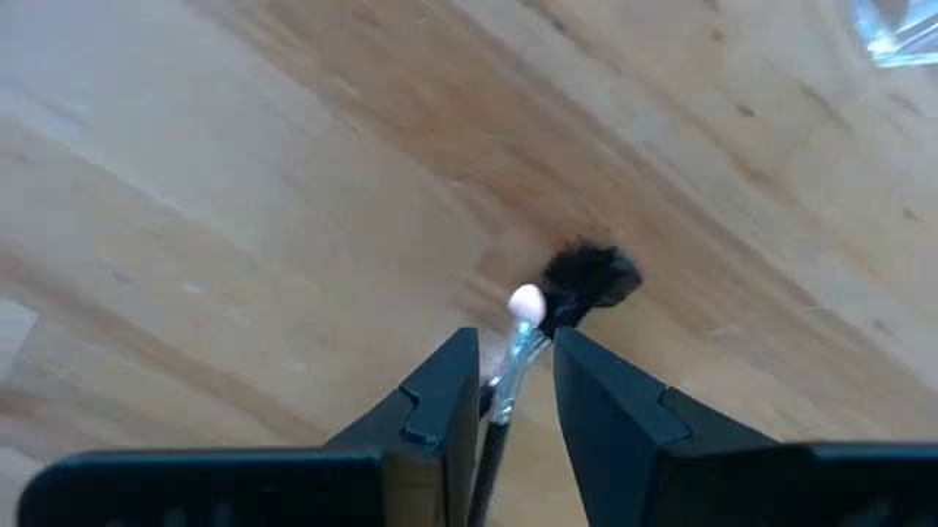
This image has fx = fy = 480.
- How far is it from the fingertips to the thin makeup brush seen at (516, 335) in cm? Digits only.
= 2.6
